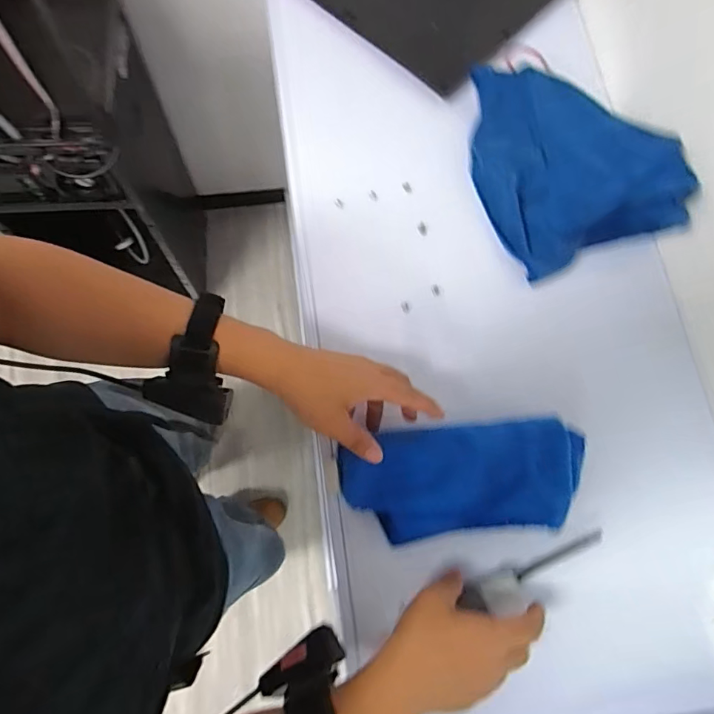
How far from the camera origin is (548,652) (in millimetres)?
433

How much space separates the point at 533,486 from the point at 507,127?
37.7cm

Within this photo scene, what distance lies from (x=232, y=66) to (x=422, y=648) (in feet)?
3.990

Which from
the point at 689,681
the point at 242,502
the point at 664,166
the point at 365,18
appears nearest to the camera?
the point at 689,681

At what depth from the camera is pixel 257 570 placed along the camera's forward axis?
742 millimetres

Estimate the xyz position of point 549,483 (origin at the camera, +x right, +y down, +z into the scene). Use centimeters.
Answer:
(15.6, 10.3, 40.7)

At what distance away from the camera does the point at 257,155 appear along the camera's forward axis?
136.6 centimetres

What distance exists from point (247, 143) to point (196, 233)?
374mm

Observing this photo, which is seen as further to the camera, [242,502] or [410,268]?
[242,502]

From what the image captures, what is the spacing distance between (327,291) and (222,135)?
0.982 metres

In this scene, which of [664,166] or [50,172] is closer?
[664,166]

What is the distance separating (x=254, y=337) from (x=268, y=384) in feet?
0.129

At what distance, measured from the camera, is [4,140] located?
73.0 centimetres

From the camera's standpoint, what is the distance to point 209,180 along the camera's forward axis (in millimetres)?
1420

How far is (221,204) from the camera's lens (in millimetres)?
1503

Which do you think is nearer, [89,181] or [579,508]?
[579,508]

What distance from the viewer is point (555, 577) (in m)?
0.460

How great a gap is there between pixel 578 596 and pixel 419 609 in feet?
0.547

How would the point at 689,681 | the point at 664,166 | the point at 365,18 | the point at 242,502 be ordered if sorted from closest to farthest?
the point at 689,681
the point at 664,166
the point at 365,18
the point at 242,502

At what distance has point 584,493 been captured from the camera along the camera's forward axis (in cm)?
48.3

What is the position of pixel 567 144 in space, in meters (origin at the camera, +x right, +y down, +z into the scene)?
(0.220, -0.223, 0.526)

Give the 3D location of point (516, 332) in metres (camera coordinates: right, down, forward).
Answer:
(0.168, -0.026, 0.528)

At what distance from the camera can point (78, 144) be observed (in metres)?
0.758
